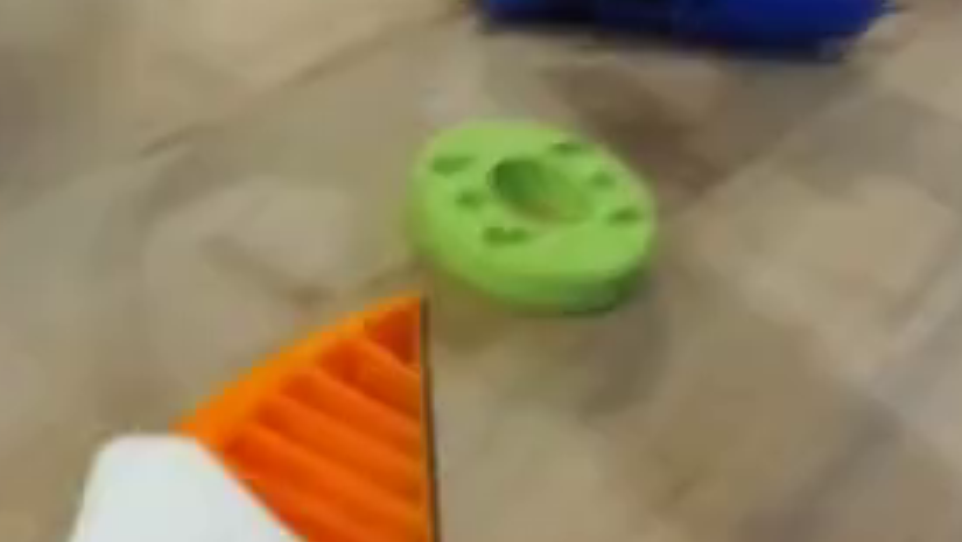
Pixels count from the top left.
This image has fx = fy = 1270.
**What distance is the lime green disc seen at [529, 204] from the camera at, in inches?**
18.4

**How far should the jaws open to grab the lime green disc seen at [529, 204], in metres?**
0.086

